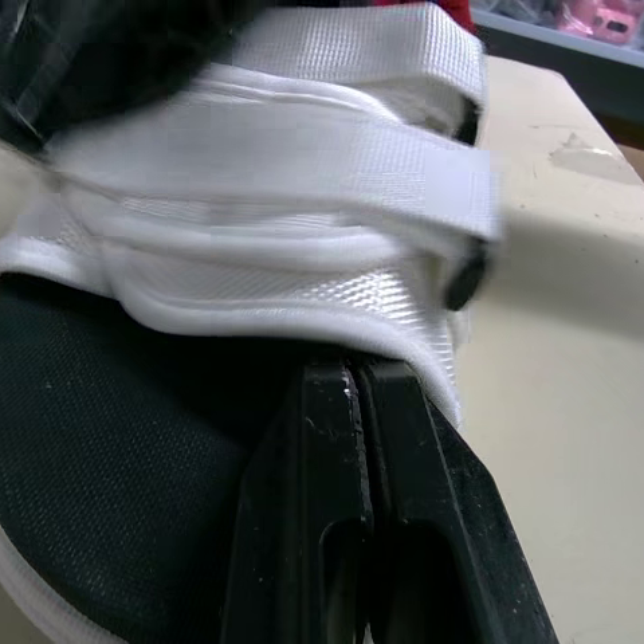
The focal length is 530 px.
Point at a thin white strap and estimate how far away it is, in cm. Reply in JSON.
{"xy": [420, 187], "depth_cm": 9.0}
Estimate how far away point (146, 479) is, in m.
0.083
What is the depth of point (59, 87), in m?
0.099
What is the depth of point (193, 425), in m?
0.090
